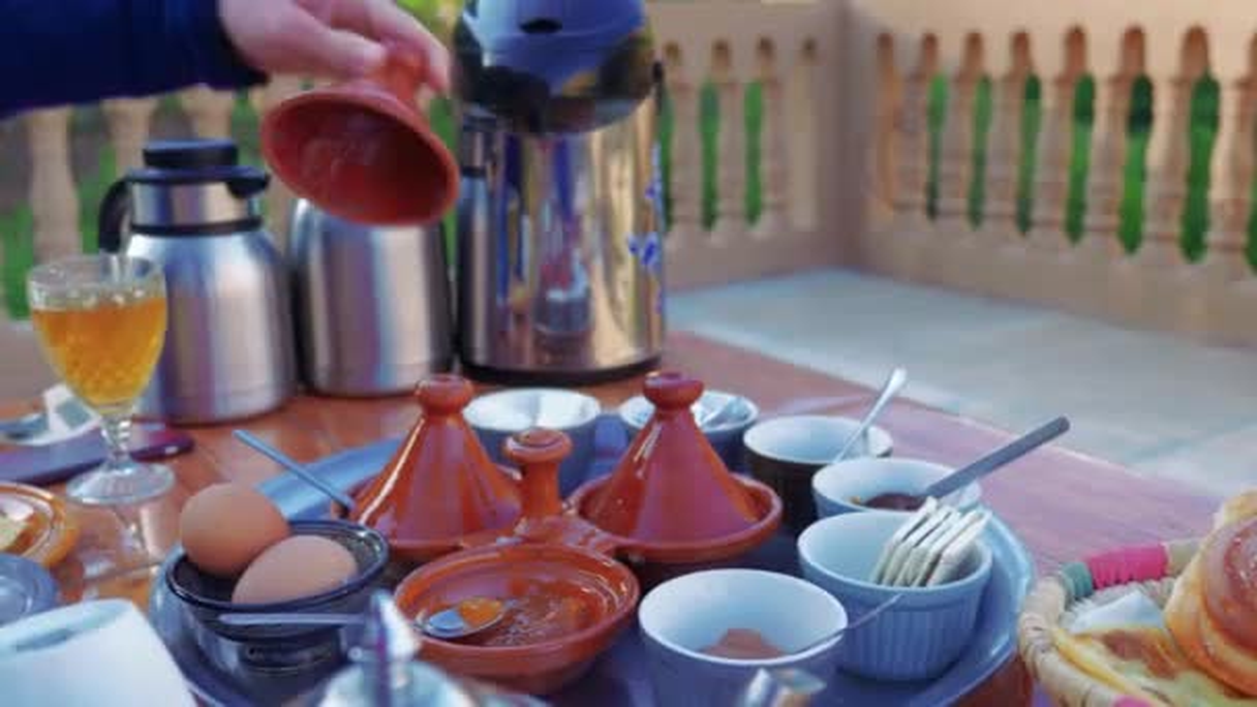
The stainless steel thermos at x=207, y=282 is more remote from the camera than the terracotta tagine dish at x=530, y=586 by 35.9 centimeters.
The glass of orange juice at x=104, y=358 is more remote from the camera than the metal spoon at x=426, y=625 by 27.5 centimeters.
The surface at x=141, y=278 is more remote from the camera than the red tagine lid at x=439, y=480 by 15.8 centimeters.
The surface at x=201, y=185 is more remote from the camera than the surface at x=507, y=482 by 25.2 centimeters.
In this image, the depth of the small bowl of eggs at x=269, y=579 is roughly 87.7 centimeters.
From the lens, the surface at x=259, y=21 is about 135.1 centimeters away.
